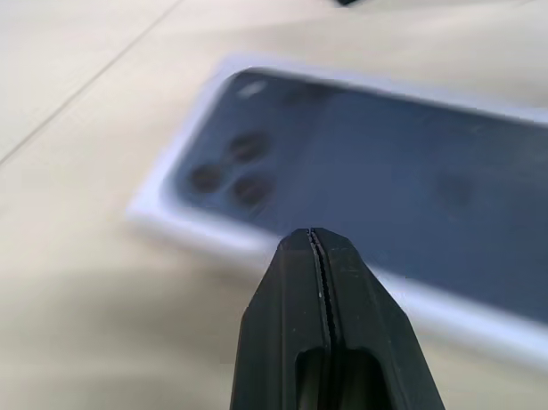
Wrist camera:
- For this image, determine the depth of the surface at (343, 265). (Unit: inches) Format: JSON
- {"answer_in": 2.8}
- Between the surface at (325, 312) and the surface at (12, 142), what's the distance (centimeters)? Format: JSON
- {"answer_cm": 21.6}
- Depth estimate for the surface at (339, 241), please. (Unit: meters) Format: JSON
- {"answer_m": 0.079}
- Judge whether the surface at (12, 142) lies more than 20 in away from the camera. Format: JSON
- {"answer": false}
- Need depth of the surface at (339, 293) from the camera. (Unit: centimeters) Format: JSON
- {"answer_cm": 6.4}
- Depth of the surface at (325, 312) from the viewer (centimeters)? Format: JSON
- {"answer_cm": 6.2}
